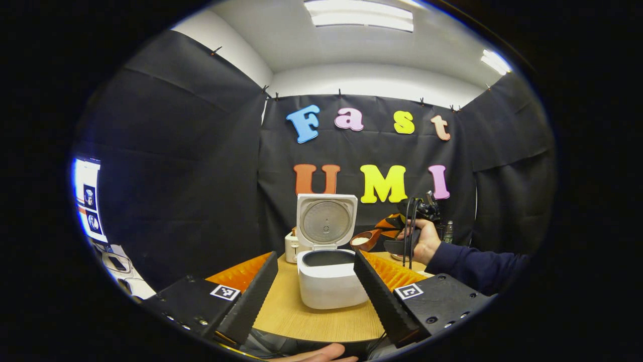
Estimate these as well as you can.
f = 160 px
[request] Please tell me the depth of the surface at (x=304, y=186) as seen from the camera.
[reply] 108.9 centimetres.
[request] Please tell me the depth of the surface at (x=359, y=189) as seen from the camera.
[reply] 107.8 centimetres.
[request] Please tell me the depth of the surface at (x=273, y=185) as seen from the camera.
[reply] 107.4 centimetres.
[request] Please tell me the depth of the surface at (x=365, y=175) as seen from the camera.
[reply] 108.5 centimetres.
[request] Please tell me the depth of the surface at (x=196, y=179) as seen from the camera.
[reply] 59.6 centimetres.
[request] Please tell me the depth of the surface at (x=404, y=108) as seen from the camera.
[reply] 110.7 centimetres.
